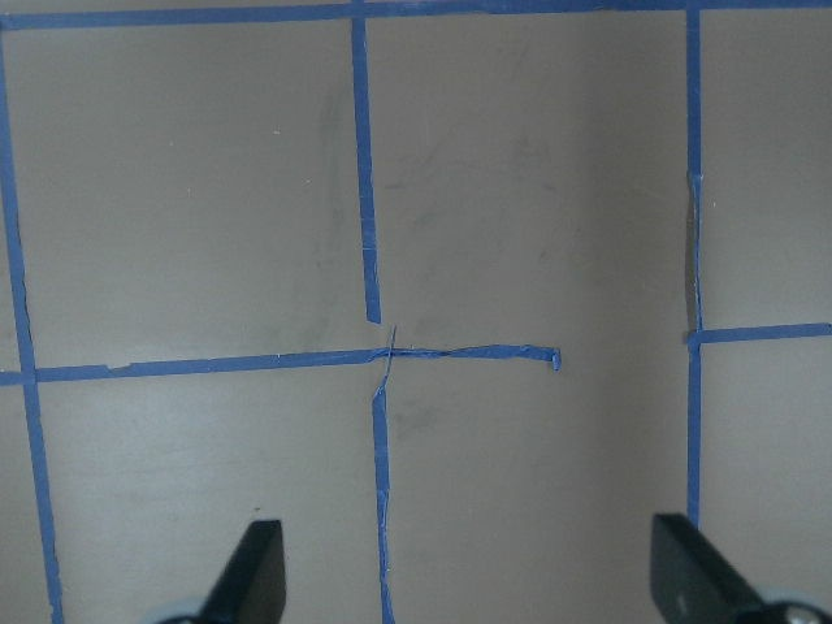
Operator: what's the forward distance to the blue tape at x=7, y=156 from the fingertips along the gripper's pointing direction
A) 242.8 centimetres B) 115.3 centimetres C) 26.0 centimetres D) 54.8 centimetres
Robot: C) 26.0 centimetres
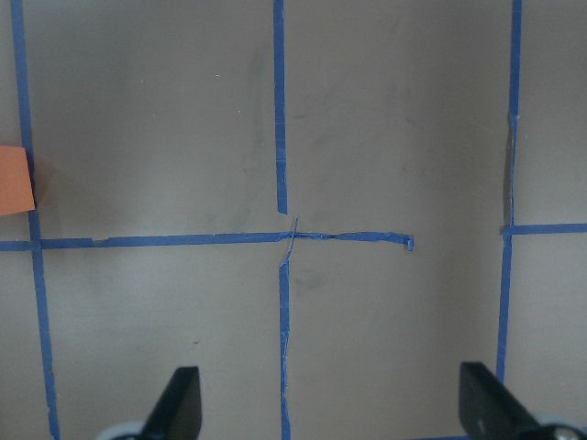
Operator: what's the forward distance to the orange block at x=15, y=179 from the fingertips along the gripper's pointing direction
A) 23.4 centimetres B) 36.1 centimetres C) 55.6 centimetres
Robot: A) 23.4 centimetres
